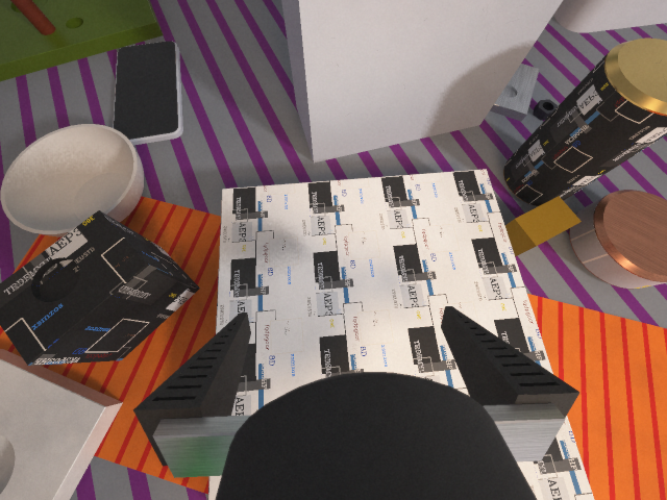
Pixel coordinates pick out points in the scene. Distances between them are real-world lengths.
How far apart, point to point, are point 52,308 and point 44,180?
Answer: approx. 167 mm
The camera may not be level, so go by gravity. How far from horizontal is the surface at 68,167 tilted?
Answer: approx. 54°
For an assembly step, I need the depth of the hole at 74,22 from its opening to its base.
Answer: approx. 9 mm
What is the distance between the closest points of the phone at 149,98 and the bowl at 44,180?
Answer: approx. 23 mm
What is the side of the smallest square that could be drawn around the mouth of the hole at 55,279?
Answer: approx. 28 mm
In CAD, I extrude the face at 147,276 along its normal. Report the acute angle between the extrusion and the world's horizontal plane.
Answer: approx. 0°
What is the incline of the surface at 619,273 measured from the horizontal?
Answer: approx. 90°
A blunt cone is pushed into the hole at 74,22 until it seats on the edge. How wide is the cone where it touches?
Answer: approx. 21 mm
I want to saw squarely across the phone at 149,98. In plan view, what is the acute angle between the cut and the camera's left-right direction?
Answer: approx. 14°
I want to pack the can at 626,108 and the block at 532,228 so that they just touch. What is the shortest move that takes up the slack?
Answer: approx. 12 mm
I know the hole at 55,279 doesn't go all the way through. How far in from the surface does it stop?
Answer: approx. 5 mm
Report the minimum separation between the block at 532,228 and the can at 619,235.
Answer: approx. 19 mm
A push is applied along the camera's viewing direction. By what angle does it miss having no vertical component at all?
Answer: approx. 70°
